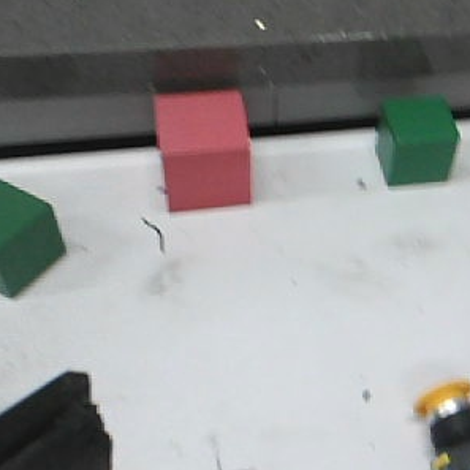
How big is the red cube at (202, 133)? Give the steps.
Actual span ≈ 7.8 cm
Opposite edges: (199, 92), (209, 205)
Span in pixels = √((209 − 199)² + (205 − 92)²) = 113 px
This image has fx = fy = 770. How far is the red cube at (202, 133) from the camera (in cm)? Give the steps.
Distance = focal length × actual span ÷ span in pixels = 770 × 7.8 ÷ 113 = 53.2 cm
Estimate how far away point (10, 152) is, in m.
0.57
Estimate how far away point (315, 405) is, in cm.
45.9
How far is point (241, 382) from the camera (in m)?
0.47
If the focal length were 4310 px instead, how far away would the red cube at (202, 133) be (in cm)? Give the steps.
Distance = focal length × actual span ÷ span in pixels = 4310 × 7.8 ÷ 113 = 297.5 cm
